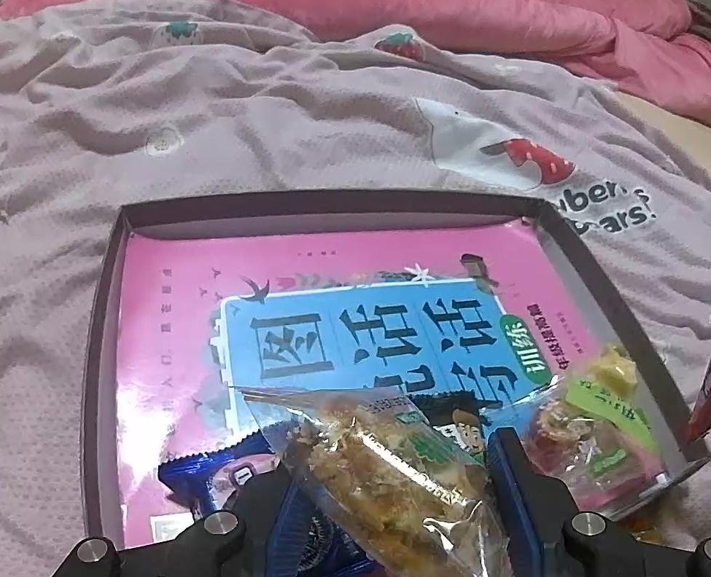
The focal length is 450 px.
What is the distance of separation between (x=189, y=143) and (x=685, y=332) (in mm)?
427

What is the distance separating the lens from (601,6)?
40.51 inches

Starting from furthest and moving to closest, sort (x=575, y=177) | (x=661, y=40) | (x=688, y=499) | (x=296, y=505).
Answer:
(x=661, y=40)
(x=575, y=177)
(x=688, y=499)
(x=296, y=505)

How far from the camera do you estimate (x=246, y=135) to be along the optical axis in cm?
34.4

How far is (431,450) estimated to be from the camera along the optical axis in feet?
0.33

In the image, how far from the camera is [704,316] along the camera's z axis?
29.7 centimetres

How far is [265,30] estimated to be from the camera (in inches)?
18.42

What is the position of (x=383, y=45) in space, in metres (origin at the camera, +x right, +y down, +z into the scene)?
(0.026, -0.292, 0.483)

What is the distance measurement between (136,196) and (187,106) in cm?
12.4

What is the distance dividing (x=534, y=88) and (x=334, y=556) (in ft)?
1.85

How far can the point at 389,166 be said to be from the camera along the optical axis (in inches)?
14.44

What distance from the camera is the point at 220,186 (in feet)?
1.02

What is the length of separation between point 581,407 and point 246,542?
174mm

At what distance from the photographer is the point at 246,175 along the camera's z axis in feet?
1.05

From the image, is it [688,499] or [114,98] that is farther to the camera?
[114,98]

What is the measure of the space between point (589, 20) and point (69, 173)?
985 millimetres

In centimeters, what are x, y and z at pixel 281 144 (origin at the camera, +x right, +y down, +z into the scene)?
(-6.1, -11.4, 34.2)

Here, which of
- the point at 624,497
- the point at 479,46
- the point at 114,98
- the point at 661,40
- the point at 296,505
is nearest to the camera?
the point at 296,505

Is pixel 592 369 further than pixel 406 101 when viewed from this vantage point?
No

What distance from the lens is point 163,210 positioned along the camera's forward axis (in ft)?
0.83

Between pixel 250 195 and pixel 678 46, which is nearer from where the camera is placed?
pixel 250 195

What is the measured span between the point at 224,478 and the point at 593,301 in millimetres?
259

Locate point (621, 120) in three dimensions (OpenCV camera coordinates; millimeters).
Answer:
(348, -235, 498)
